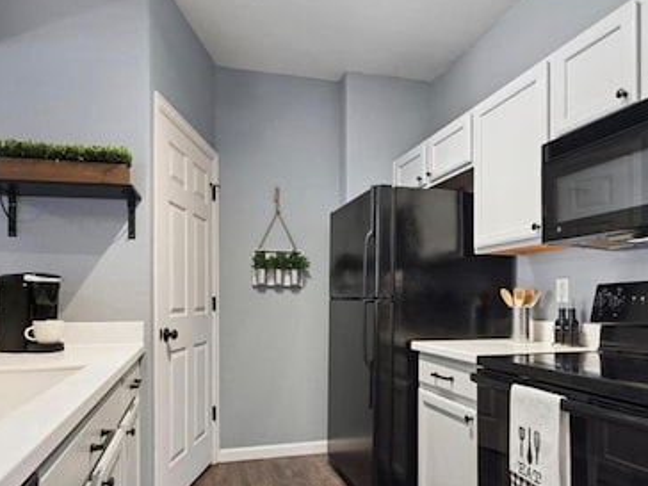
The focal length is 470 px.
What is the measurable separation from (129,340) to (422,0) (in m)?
2.32

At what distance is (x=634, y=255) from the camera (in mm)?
1938

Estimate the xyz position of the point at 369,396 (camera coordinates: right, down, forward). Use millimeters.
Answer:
(236, 820, 2434)

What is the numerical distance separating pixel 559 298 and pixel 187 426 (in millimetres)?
2075

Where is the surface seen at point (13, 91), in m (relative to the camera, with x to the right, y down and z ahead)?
(-1.41, -0.67, 2.14)

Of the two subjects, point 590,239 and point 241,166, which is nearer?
point 590,239

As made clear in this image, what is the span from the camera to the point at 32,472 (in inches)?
23.6

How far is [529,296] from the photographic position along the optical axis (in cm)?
236

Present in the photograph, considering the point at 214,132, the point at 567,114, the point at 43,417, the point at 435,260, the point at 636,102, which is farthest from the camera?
the point at 214,132

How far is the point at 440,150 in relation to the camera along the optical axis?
9.18ft

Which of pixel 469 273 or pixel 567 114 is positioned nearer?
pixel 567 114

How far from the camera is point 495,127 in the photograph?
2332 millimetres

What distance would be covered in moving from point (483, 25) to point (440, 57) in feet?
1.25

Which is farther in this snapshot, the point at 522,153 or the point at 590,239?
the point at 522,153

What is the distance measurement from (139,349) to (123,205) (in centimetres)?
72

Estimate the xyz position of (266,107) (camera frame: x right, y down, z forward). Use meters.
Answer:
(-0.42, -0.94, 3.40)

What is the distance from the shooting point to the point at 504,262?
2.61 meters

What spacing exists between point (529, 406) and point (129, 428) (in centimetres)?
140

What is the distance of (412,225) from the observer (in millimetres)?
2434

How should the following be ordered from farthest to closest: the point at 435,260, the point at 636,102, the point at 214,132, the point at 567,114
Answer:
the point at 214,132 → the point at 435,260 → the point at 567,114 → the point at 636,102

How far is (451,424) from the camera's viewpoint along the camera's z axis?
6.58 ft

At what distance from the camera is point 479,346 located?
2129 mm

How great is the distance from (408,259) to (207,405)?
160 cm
